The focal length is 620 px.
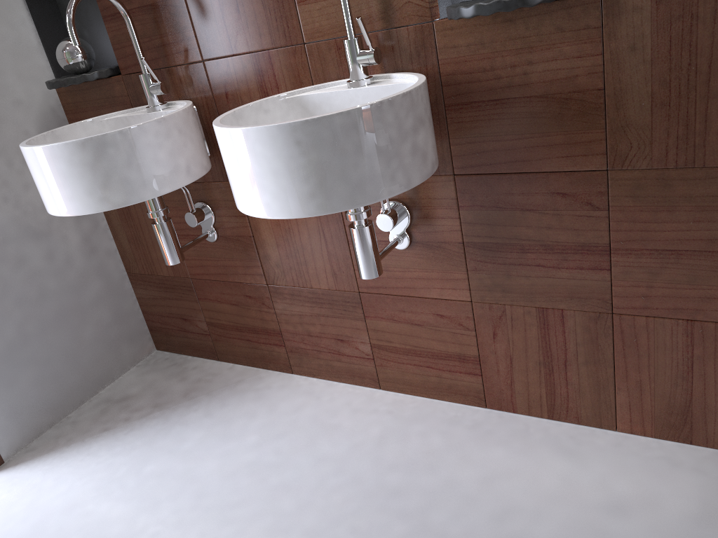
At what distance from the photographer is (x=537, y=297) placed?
1.39 metres

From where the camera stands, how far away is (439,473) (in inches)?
56.6

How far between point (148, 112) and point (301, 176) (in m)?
0.78

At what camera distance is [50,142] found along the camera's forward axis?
159 centimetres

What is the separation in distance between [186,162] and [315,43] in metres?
0.41

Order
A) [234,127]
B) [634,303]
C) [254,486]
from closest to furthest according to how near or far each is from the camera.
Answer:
[234,127] < [634,303] < [254,486]

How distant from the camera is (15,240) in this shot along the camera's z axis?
71.4 inches

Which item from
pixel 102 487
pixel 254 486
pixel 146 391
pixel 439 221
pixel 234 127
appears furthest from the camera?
pixel 146 391

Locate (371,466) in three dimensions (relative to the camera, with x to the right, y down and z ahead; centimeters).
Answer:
(3, 48, 150)

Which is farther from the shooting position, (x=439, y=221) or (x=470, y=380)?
(x=470, y=380)

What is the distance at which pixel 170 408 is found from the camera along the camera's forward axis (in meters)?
1.91

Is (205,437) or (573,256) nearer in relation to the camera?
(573,256)

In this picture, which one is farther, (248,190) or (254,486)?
(254,486)

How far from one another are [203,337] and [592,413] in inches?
49.1

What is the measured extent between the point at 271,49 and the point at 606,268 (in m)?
0.90

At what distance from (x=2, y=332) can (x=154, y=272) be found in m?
0.47

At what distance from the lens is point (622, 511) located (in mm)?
1245

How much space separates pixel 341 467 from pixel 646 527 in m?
0.68

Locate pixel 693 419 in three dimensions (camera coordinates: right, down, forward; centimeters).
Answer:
(72, 32, 134)

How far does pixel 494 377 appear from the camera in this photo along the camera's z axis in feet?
5.09

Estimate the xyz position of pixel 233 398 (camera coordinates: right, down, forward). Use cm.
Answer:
(-38, 39, 189)

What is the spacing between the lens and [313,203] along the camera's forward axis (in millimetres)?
1065

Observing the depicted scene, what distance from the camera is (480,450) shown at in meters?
1.48
